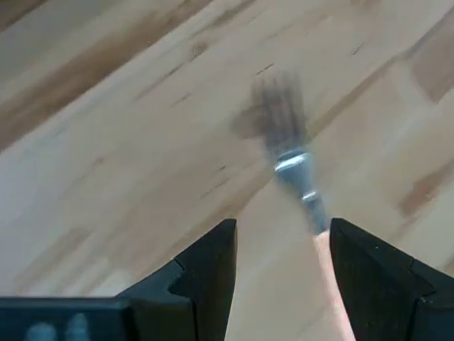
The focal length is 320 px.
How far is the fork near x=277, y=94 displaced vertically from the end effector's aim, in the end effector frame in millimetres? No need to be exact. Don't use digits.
up: thirty-eight millimetres
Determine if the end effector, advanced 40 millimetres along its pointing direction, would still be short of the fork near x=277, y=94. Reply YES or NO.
YES
